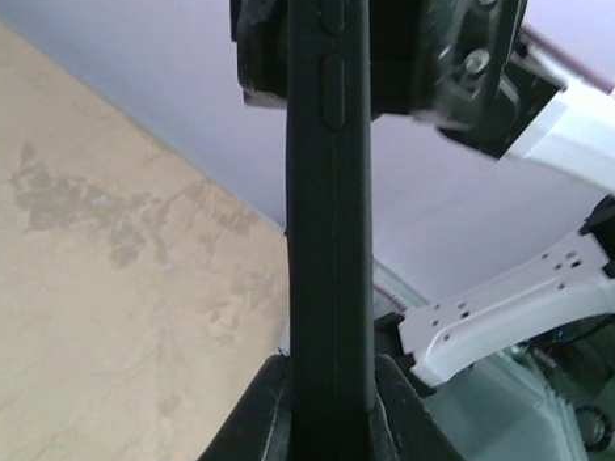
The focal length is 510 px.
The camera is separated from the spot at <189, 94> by 73 centimeters.
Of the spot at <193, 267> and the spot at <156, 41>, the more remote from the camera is the spot at <156, 41>.
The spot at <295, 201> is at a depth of 7 centimeters.
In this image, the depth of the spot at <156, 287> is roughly 55 centimeters.
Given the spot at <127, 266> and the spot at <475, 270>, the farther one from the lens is the spot at <475, 270>.
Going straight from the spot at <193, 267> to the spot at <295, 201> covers 54 centimeters.
